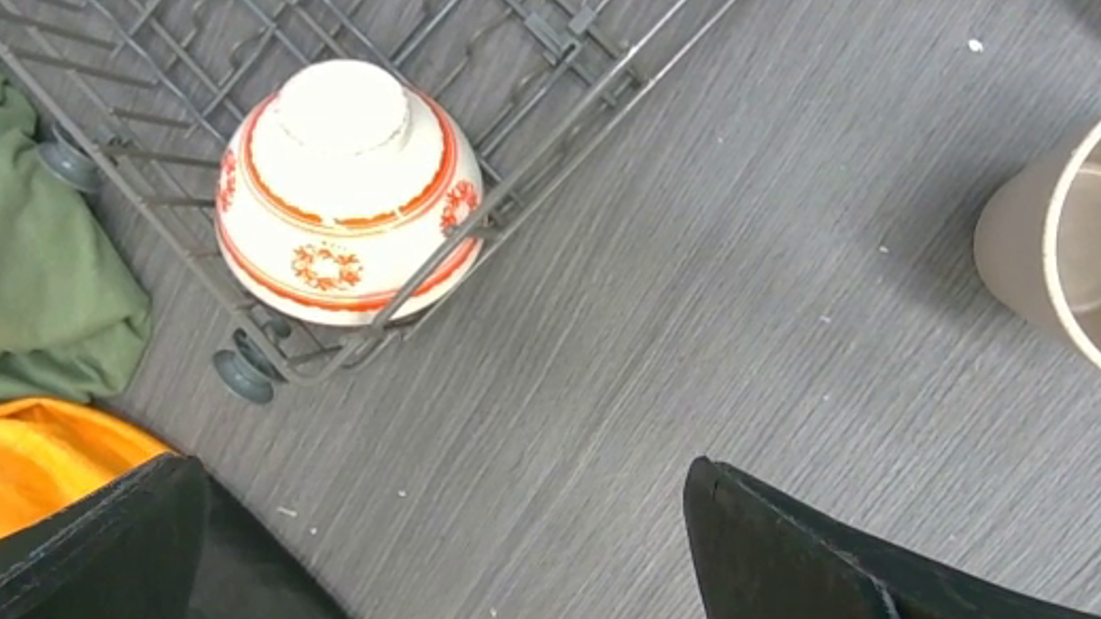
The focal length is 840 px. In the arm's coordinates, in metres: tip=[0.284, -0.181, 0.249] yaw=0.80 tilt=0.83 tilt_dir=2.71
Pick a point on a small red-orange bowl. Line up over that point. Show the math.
Small red-orange bowl: at (346, 185)
Spot straight below the gripper: (629, 361)
Offset right in the image ≈ -0.087 m
Offset up in the image ≈ 0.069 m
Image right, in the arm's axes = (cos(yaw), sin(yaw)) = (cos(0.80), sin(0.80)) = (0.697, 0.717)
Image up, in the arm's axes = (-sin(yaw), cos(yaw)) = (-0.717, 0.697)
Move = offset right × image right + offset up × image up = -0.087 × (0.697, 0.717) + 0.069 × (-0.717, 0.697) = (-0.110, -0.014) m
New position = tip + move = (0.284, -0.181) + (-0.110, -0.014) = (0.174, -0.195) m
Length of the move = √((-0.110)² + (-0.014)²) = 0.111 m
Lined up before moving (within 0.02 m)? 0.111 ≥ 0.02, so no
